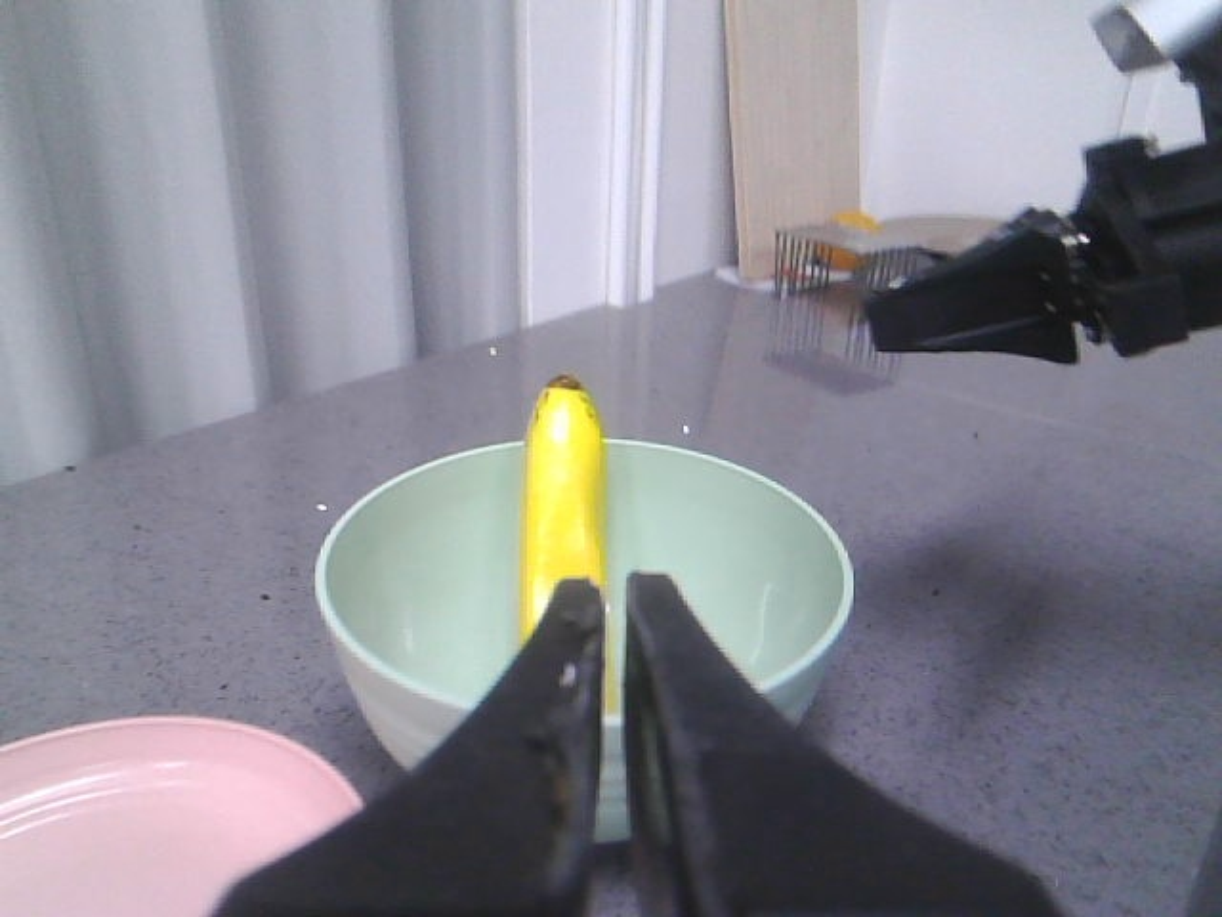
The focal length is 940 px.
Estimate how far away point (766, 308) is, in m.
1.011
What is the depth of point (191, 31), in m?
0.609
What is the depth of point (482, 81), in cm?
79.3
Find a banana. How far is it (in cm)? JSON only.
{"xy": [564, 495], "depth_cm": 41.1}
